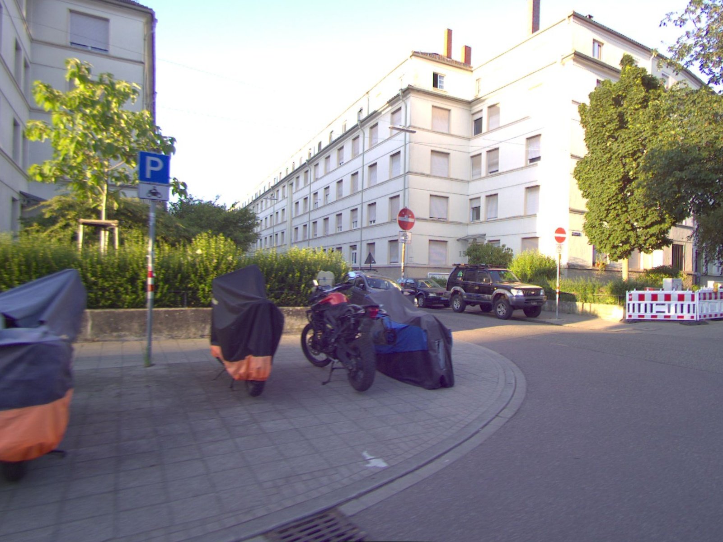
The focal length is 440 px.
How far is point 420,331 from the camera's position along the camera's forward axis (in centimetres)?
592

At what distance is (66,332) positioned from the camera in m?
4.10

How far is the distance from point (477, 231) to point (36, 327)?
97.7ft

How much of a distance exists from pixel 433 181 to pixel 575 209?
9.84m

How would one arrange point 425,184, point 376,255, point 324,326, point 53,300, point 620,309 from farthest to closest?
point 376,255 → point 425,184 → point 620,309 → point 324,326 → point 53,300

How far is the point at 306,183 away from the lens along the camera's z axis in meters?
50.9

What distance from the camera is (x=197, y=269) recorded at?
9.14 metres

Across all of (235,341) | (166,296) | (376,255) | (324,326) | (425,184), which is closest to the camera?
(235,341)

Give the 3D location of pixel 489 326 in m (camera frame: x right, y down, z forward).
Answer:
(3.72, 1.55, 12.74)

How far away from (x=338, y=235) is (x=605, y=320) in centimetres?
2877

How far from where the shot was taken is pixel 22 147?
823 inches

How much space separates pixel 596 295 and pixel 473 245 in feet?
32.7

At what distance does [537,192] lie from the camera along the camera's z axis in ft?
86.8

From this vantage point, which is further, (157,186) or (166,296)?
(166,296)

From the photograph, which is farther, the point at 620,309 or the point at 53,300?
the point at 620,309

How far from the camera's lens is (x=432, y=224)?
1225 inches

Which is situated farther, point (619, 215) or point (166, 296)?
point (619, 215)

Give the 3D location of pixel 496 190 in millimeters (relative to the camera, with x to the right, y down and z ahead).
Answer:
(9134, -5238, 29583)

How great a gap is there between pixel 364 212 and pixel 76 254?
28782 mm

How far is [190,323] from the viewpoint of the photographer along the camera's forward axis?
907 cm

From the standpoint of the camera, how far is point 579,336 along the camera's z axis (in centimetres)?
1061

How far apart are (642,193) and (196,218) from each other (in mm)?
18049

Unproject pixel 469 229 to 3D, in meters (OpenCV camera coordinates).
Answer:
(7.83, -2.89, 31.89)
